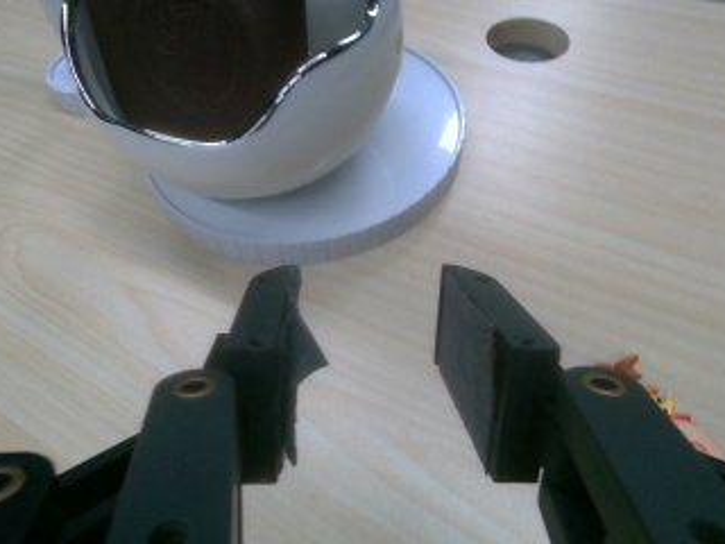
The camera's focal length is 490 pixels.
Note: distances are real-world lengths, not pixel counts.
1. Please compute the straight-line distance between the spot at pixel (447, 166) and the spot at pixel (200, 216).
11.6 centimeters.
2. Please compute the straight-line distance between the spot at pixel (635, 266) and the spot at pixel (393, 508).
14.1 centimeters.
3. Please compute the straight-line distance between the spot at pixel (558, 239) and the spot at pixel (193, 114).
16.3 centimeters.
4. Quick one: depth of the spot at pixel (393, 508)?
16.3 centimeters.
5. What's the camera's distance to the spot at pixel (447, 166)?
23.2 centimeters.
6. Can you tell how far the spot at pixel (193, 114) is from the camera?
18.9 centimeters.
